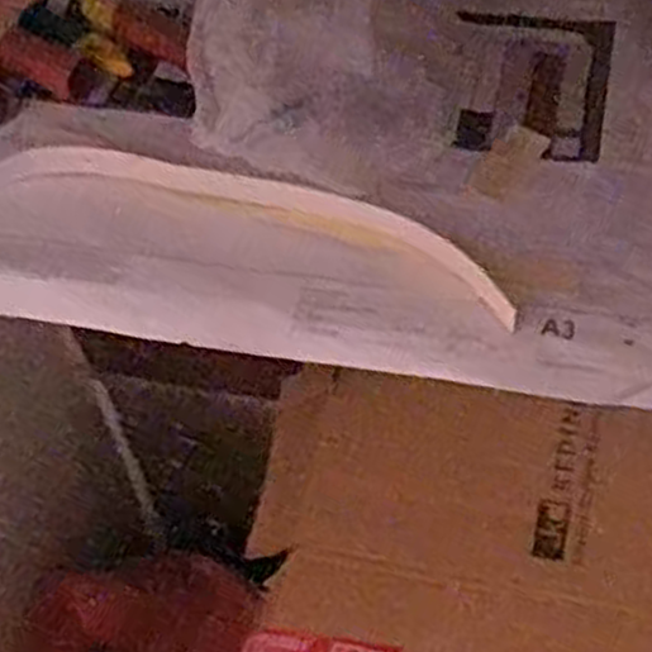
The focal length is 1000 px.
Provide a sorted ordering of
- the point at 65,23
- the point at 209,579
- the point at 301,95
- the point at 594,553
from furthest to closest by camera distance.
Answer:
the point at 209,579 → the point at 594,553 → the point at 65,23 → the point at 301,95

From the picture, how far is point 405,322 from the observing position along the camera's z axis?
0.462 metres

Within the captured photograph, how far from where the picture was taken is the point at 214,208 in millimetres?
487

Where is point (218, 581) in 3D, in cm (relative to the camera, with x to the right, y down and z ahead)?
(-15.9, 38.0, 151.1)

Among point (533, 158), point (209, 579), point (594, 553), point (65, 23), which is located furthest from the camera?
point (209, 579)

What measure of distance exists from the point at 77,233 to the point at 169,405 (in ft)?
3.406

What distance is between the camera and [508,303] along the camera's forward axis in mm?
446

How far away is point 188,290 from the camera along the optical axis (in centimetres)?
48.6

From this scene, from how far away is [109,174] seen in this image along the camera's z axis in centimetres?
49.9

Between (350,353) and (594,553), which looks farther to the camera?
(594,553)

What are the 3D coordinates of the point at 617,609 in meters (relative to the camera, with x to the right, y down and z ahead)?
(0.290, 0.283, 0.978)

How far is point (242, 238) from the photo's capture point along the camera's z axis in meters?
0.483

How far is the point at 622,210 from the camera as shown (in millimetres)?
477

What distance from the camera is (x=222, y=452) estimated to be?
1.539 meters

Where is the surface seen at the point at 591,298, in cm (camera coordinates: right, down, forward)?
(12.2, -1.3, 45.0)

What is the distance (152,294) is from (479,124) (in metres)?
0.186

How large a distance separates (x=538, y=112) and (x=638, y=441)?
58.0 centimetres

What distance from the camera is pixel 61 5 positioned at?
54.3 centimetres

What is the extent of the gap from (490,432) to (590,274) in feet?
2.163

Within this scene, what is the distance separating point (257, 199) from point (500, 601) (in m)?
0.695

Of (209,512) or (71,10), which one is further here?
(209,512)

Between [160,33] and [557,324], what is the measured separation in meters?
0.291

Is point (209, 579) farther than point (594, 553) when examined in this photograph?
Yes
